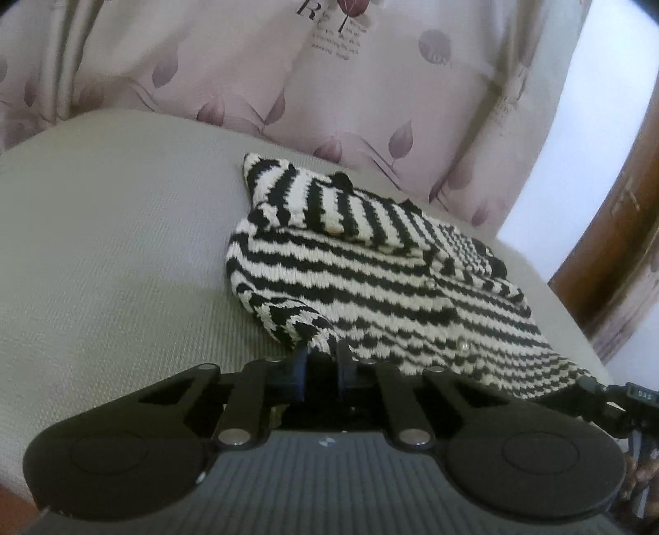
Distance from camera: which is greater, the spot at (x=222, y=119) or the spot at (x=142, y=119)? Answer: the spot at (x=222, y=119)
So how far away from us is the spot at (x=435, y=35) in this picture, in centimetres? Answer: 43.8cm
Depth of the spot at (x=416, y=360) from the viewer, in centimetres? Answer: 23.2cm
